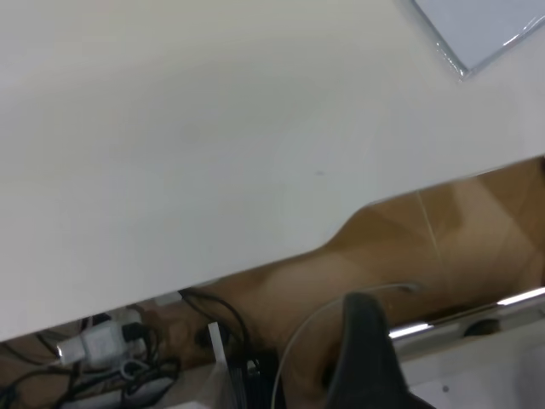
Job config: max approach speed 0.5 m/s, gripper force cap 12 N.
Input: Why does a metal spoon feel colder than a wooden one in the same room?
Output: Metal conducts heat away from your hand faster than wood does.
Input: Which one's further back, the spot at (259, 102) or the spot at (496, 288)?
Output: the spot at (496, 288)
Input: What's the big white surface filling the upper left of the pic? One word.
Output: Table
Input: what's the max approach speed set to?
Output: 0.5 m/s
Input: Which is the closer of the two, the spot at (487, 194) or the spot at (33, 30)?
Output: the spot at (33, 30)
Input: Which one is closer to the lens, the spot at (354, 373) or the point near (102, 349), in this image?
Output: the spot at (354, 373)
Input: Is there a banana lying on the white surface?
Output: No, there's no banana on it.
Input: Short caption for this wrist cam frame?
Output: White tabletop edge above tangled cables
